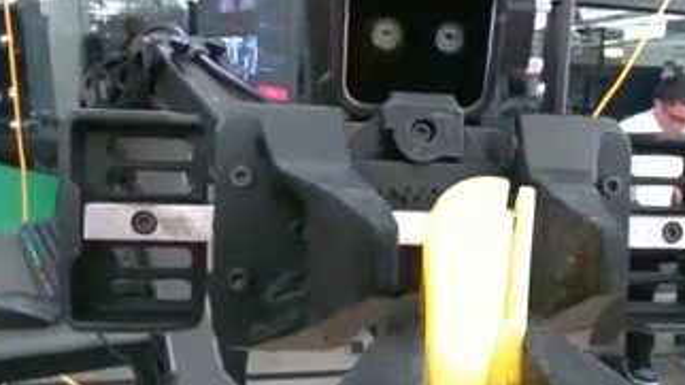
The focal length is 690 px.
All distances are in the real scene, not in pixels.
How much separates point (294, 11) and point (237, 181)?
1015mm

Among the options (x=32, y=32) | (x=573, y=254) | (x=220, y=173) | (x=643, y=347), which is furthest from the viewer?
(x=32, y=32)

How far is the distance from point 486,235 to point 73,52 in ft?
12.396

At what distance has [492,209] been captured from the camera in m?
0.105

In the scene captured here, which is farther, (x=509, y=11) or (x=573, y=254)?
(x=509, y=11)

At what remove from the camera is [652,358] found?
10.218ft

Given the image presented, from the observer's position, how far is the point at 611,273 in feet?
0.383

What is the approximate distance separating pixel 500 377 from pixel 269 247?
0.087 metres

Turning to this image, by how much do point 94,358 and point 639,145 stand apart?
2.887 feet

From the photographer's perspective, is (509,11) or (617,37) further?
(617,37)

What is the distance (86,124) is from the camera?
183mm

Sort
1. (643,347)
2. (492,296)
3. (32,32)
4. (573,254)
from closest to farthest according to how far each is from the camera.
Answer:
(492,296) → (573,254) → (643,347) → (32,32)

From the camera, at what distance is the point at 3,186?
131.19 inches

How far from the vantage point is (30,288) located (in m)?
1.093

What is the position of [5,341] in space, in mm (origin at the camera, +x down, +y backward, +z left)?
(191, -907, 426)

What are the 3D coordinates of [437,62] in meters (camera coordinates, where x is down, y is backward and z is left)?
(-0.039, -0.206, -0.029)

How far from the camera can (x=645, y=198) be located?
0.193 metres

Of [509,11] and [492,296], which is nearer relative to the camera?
[492,296]

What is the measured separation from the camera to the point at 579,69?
3706 mm

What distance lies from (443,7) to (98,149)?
0.339 ft

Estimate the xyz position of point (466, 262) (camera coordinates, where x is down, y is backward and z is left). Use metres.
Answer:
(0.010, -0.099, -0.018)

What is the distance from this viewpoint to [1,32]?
3.500m

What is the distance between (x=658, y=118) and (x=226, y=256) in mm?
3480
